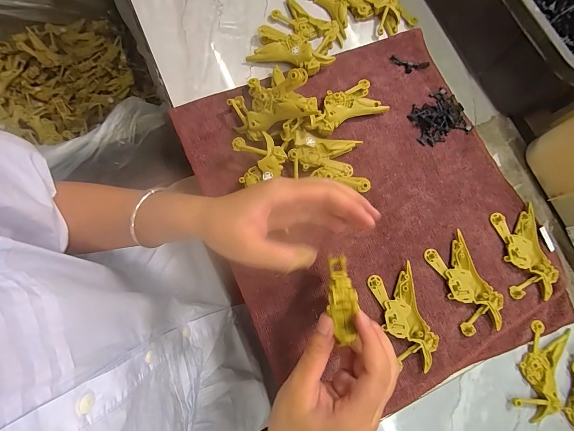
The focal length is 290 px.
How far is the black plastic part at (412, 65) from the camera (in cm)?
38.1
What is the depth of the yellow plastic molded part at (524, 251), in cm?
33.5
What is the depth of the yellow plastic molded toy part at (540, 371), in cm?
31.2
